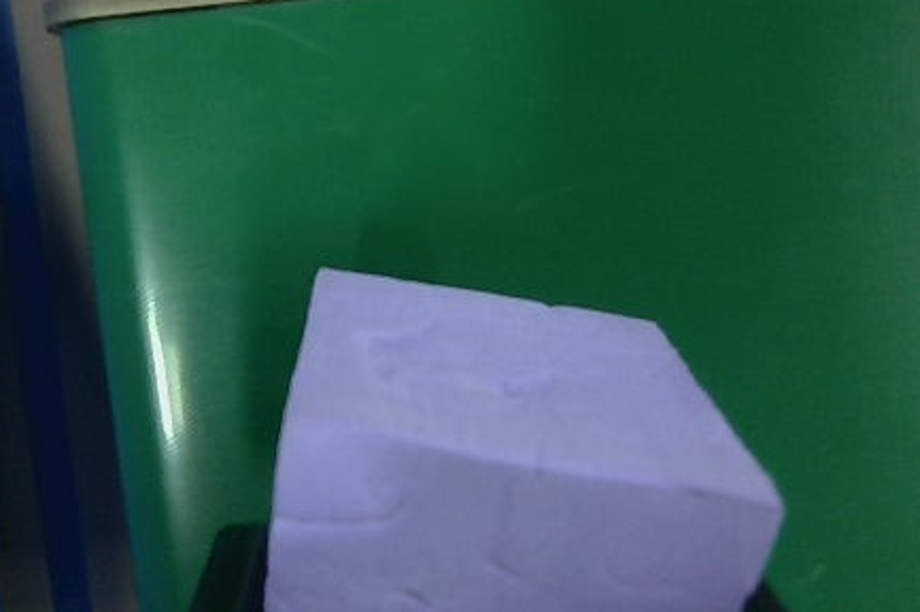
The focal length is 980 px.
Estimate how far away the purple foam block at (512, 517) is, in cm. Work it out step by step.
Physical size ≈ 6.4 cm
Endpoints: (274, 496), (772, 540)
Size in pixels = √((772 - 274)² + (540 - 496)²) = 500 px
Distance from the camera = focal length × physical size / size in pixels = 980 × 6.4 / 500 = 12.5 cm
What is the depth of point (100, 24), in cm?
19.0
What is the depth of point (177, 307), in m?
0.194
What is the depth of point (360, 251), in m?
0.194
